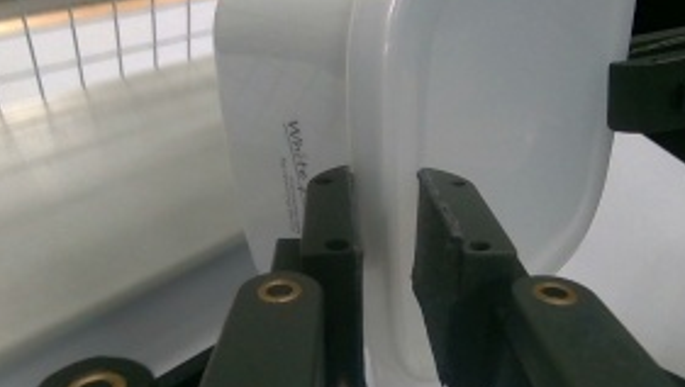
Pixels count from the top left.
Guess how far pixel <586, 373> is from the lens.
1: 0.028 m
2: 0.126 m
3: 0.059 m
3
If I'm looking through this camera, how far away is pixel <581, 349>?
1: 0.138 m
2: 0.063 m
2
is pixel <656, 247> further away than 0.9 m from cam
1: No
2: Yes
1
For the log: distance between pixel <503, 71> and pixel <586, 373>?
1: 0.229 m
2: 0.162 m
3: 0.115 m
3
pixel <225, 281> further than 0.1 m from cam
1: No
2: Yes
2
